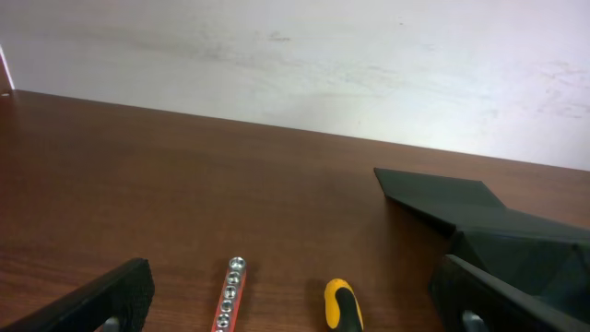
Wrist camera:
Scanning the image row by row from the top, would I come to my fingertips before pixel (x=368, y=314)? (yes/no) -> yes
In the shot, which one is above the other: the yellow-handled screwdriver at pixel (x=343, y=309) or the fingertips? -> the fingertips
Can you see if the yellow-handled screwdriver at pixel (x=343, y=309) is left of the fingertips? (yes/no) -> no
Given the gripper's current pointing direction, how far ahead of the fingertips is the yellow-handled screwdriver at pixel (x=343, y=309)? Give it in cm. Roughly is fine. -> 10 centimetres
